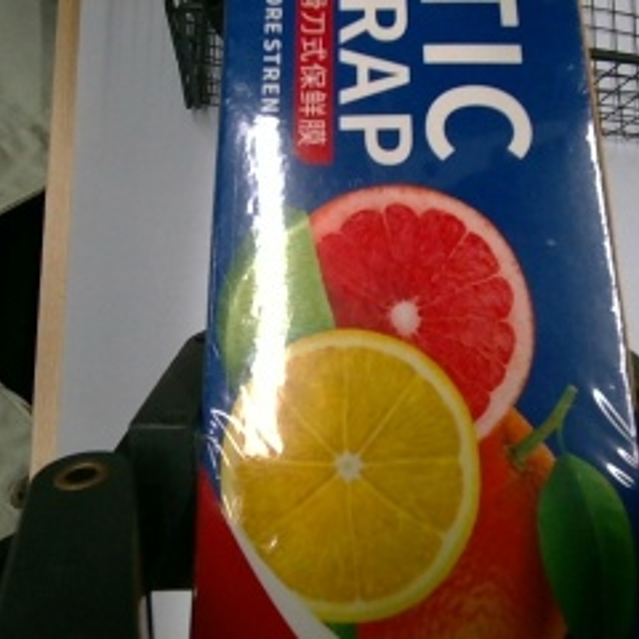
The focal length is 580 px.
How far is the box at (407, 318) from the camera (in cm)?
7.5
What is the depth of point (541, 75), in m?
0.083
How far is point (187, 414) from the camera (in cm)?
7.4
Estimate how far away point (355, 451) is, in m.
0.069
